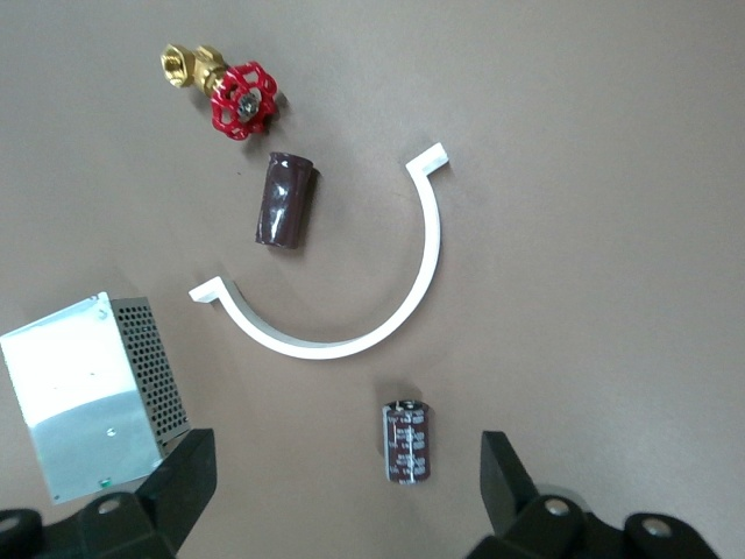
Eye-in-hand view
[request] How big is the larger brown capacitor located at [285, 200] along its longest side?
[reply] 0.061 metres
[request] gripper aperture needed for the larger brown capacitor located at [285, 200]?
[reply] 0.027 metres
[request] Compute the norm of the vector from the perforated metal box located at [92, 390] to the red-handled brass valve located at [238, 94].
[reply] 0.226 metres
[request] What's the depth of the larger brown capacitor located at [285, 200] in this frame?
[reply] 0.299 metres
